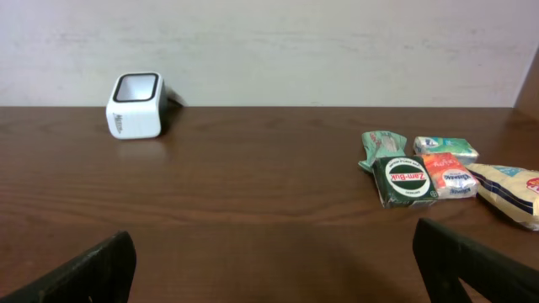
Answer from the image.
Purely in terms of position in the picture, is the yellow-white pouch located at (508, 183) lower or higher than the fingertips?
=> higher
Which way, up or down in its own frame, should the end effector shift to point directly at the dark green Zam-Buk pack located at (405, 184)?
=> down
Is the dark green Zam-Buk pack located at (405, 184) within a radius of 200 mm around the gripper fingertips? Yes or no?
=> no
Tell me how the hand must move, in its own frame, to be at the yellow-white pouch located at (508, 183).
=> right 273 mm, down 91 mm and forward 194 mm
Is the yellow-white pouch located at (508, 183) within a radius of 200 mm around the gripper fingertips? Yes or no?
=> no
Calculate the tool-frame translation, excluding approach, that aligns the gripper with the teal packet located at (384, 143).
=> right 177 mm and down 92 mm
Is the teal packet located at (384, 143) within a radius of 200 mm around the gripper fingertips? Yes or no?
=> no
